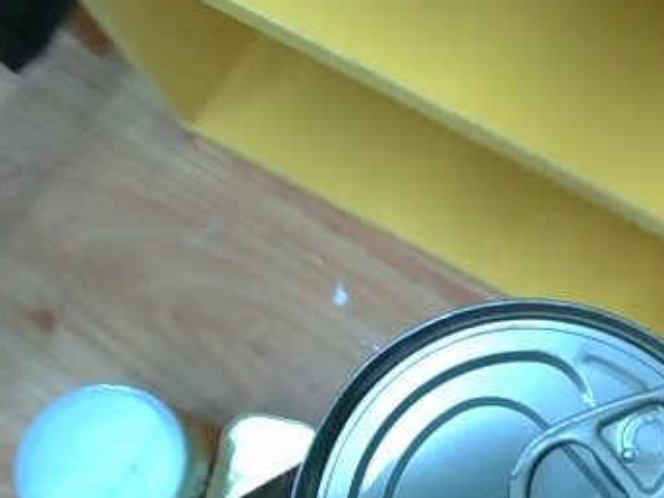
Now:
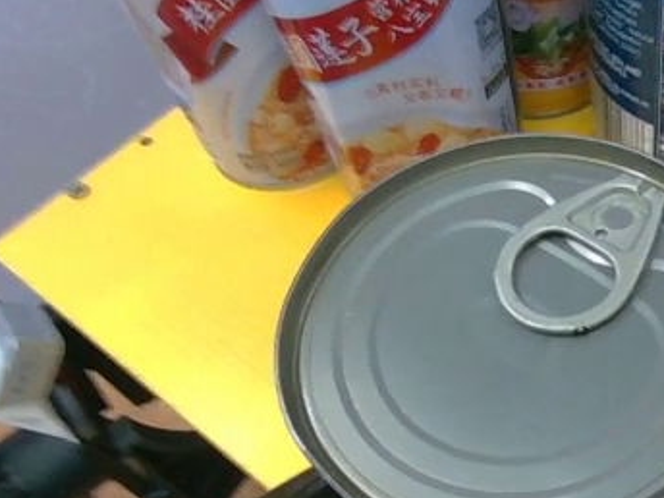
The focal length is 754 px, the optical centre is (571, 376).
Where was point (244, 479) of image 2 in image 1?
[64, 18]
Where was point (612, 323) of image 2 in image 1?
moved
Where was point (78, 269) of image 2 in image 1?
out of view
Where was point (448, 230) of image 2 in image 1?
moved
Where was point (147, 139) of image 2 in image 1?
out of view
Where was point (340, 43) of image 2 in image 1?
out of view
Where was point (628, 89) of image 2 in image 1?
out of view
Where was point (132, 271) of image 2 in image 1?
out of view
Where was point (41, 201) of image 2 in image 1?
out of view
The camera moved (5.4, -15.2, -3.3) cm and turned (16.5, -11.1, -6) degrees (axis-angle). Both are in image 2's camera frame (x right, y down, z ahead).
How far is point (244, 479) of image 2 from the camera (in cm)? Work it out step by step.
In image 1: (64, 18)
Lens distortion: too large to triangulate
Depth by eye ≈ 49.6 cm
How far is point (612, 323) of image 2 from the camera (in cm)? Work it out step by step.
In image 1: it moved, so can't triangulate
Depth by eye ≈ 10.7 cm
